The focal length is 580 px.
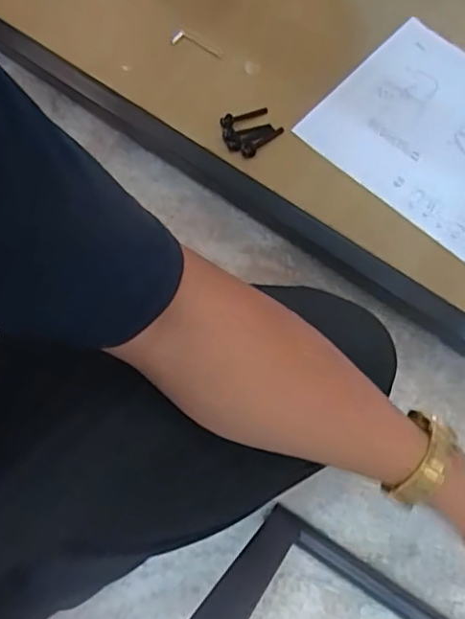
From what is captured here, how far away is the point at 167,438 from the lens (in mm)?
465

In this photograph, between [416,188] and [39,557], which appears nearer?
[39,557]

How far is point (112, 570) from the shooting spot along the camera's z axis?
476 mm

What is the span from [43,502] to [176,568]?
0.463 feet

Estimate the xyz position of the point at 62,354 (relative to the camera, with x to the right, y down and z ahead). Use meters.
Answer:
(-0.131, 0.034, 0.455)

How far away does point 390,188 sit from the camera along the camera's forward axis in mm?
588

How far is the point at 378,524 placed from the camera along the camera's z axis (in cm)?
53.4

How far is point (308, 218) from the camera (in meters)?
0.57

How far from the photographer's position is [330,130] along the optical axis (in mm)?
609

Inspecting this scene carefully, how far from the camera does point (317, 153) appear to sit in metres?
0.59

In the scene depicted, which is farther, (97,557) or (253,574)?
(97,557)

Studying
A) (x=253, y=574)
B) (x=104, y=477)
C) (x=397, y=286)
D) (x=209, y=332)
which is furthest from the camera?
(x=397, y=286)

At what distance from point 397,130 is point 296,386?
35.3 centimetres

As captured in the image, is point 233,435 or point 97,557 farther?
point 97,557

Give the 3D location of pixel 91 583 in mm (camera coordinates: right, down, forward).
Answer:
(-113, 219, 477)

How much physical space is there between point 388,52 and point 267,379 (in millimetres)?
465

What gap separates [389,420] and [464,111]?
0.39 metres

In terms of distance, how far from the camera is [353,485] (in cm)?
54.4

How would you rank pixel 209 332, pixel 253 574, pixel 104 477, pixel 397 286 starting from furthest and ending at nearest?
pixel 397 286 → pixel 104 477 → pixel 253 574 → pixel 209 332

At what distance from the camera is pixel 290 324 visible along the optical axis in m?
0.38

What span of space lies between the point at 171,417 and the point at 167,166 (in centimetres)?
30.9

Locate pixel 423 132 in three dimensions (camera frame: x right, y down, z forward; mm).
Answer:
(200, -185, 592)

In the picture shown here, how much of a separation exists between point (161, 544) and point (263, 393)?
18.9 centimetres
